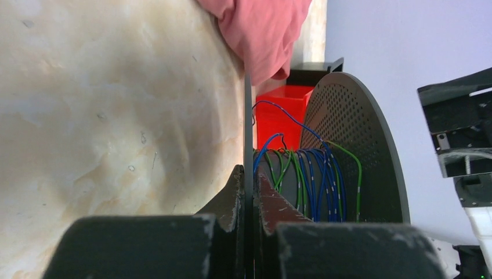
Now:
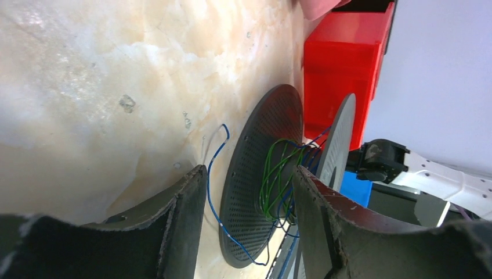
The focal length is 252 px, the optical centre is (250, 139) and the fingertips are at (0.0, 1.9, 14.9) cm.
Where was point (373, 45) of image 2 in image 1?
[302, 101]
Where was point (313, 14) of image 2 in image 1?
[254, 81]
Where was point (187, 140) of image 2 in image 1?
[141, 151]
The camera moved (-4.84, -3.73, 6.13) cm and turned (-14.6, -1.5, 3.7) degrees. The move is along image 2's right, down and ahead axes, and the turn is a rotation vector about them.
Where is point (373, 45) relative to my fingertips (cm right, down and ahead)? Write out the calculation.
In image 1: (302, 101)
Lens distortion: small
With the camera's turn undone = (302, 101) rotated by (14.6, 1.5, -3.7) degrees = (308, 27)
Parallax in x = 308 - 373 = -65 px
Pixels from centre = 308 - 250 = 58 px
Depth = (focal length · move right - pixels from centre · move ahead) / parallax = (252 · (-4.84) - 58 · 6.13) / (-65) = (-1219.68 - 355.54) / (-65) = -1575.22 / (-65) = 24.2 cm
Right of the camera ≈ 12.1 cm
Down from the camera ≈ -9.2 cm
From the fingertips = (right, down, depth) - fingertips = (12.1, -9.2, 24.2) - (0.0, 1.9, 14.9) = (12.1, -11.1, 9.3) cm
Would closing now pinch that exact spot? no
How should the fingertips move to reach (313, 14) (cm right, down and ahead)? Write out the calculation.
In image 1: (254, 81)
Lens distortion: small
With the camera's turn undone = (254, 81) rotated by (14.6, 1.5, -3.7) degrees = (255, 7)
Parallax in x = 255 - 313 = -58 px
Pixels from centre = 255 - 250 = 5 px
Depth = (focal length · move right - pixels from centre · move ahead) / parallax = (252 · (-4.84) - 5 · 6.13) / (-58) = (-1219.68 - 30.65) / (-58) = -1250.33 / (-58) = 21.6 cm
Right of the camera = (x - centre x) · depth / focal length = (313 - 250) · 21.6 / 252 = 5.4 cm
Down from the camera = (y - centre y) · depth / focal length = (14 - 139) · 21.6 / 252 = -10.7 cm
From the fingertips = (right, down, depth) - fingertips = (5.4, -10.7, 21.6) - (0.0, 1.9, 14.9) = (5.4, -12.6, 6.7) cm
Would closing now pinch that exact spot? no
